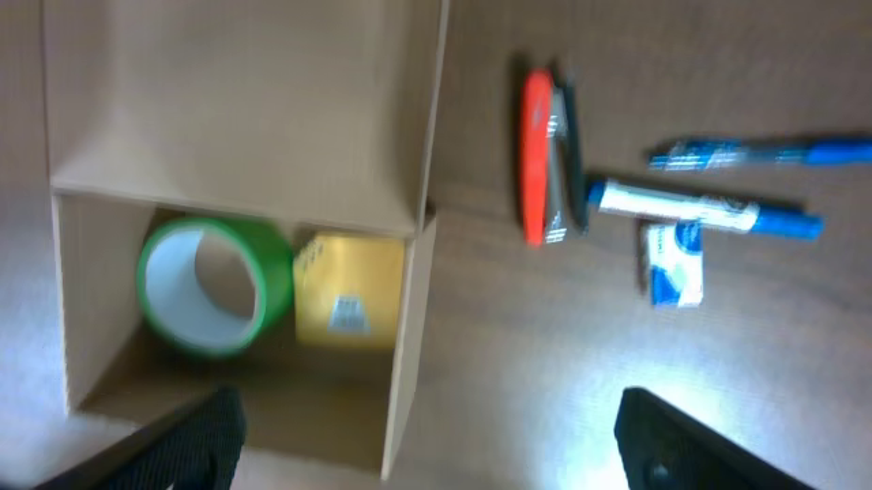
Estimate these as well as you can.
If a laser dot intended for the hollow green tape roll at (x=213, y=332) fell on the blue pen at (x=730, y=215), would the dot be off to the left or right of where it should be?
1) right 2) left
1
Would denying that the blue pen at (x=730, y=215) is to the right of the hollow green tape roll at (x=213, y=332) be a mistake?
1) yes 2) no
1
Would a line sliding down from the top of the photo reach the hollow green tape roll at (x=213, y=332) before the blue pen at (x=730, y=215)?
1) yes 2) no
2
If pixel rows were numbered from the bottom of the photo upward, which of the hollow green tape roll at (x=213, y=332) or the blue pen at (x=730, y=215) would sit on a lower-numbered row?
1) the blue pen 2) the hollow green tape roll
2
